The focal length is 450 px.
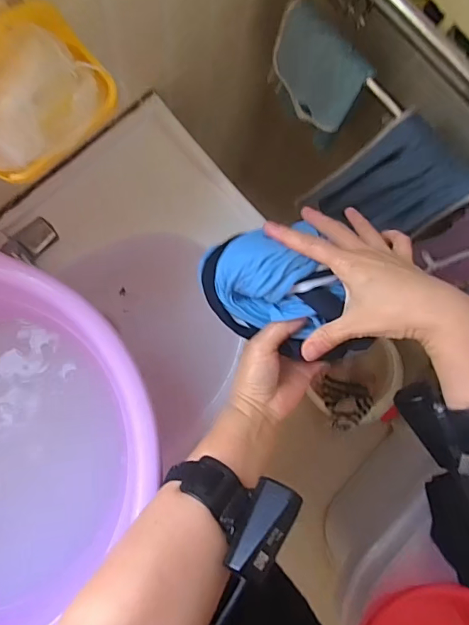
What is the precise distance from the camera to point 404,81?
26.31 inches

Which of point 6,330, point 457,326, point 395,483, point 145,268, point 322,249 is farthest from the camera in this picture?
point 395,483

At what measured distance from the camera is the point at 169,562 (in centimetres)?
32.8

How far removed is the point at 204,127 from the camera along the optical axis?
0.90 m

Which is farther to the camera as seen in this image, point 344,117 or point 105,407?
point 344,117

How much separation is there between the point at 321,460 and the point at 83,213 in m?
0.91

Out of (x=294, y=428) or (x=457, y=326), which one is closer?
(x=457, y=326)

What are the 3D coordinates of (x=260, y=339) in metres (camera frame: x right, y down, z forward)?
(0.025, 0.025, 0.442)

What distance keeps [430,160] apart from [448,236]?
12.1 cm

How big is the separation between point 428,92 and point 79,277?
581mm

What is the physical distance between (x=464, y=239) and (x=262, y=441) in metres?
0.42

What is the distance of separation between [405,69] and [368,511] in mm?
991

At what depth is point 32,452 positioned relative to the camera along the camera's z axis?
1.774 ft

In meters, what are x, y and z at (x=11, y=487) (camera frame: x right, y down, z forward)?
(-0.269, 0.209, 0.536)

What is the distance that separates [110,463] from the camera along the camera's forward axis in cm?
53.5

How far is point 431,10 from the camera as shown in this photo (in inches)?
18.04

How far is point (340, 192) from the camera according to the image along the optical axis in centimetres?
72.7

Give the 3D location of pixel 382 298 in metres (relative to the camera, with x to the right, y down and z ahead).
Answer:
(0.121, -0.013, 0.378)

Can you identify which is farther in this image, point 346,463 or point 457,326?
point 346,463

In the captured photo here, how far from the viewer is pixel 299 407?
1.24 m

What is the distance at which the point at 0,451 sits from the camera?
1.759 ft

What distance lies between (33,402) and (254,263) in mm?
332

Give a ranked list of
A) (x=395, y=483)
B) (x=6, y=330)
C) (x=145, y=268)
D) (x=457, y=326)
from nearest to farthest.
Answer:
(x=457, y=326) → (x=6, y=330) → (x=145, y=268) → (x=395, y=483)
